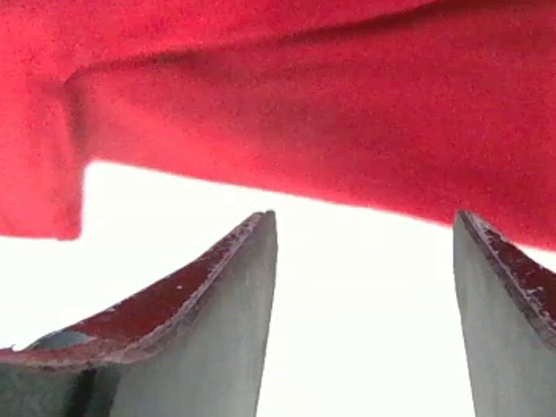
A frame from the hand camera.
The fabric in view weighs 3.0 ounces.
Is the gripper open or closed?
It is open.
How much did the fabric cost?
The photo doesn't show what the fabric cost, so I can't tell.
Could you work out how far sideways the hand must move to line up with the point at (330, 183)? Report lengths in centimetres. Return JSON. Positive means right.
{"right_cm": -1.4}
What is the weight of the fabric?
The fabric weighs 3.0 ounces.
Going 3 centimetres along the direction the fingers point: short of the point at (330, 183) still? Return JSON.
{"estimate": true}
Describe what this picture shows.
A red cloth lies on a bright white surface, with two grey gripper fingers with dark red edges reaching in from the bottom.
